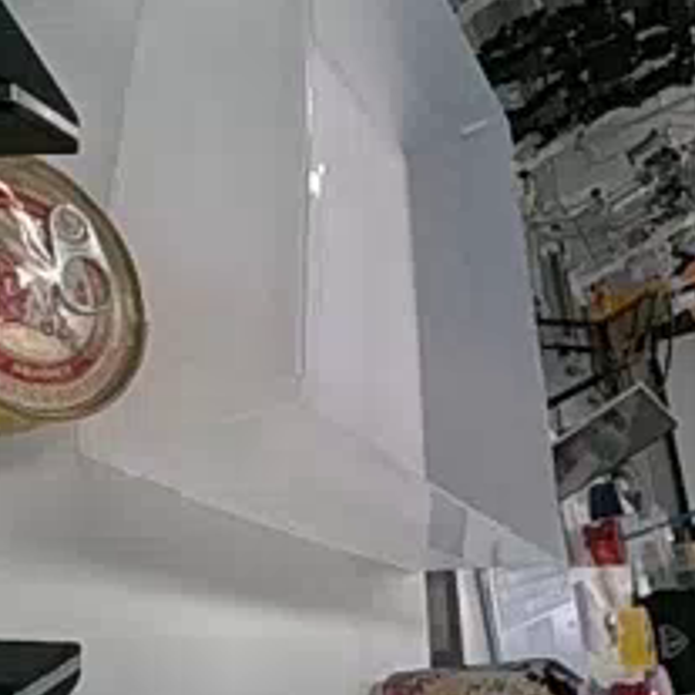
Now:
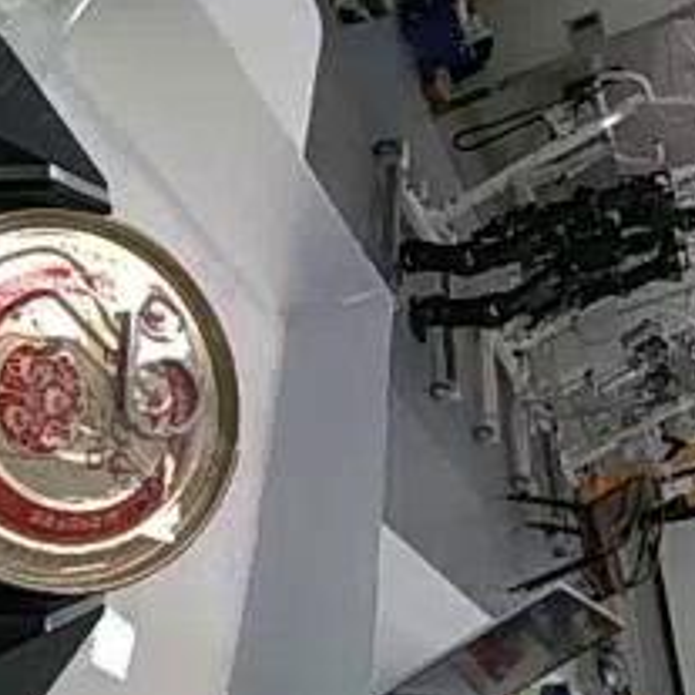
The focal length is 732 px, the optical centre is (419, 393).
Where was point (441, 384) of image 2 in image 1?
hidden
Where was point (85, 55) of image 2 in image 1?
out of view
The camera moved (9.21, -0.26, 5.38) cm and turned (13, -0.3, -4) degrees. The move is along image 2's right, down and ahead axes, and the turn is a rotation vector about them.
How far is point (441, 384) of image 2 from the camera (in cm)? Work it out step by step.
Match in image 1: hidden, so can't triangulate
Estimated depth ≈ 325.3 cm
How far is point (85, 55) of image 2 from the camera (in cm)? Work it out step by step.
Match in image 1: out of view, so can't triangulate
Estimated depth ≈ 34.0 cm
